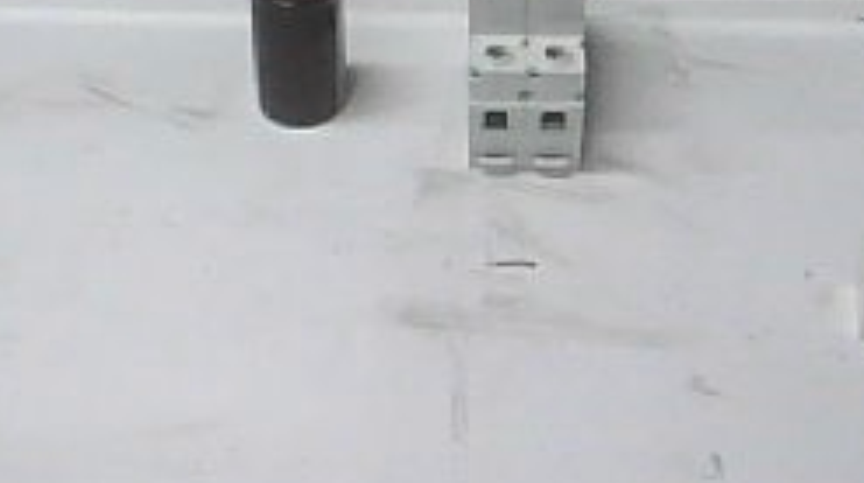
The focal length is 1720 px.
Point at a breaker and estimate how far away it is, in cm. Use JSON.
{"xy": [526, 33], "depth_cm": 53.1}
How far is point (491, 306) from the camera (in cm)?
50.0
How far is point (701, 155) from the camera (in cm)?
54.5
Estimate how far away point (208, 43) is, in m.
0.602
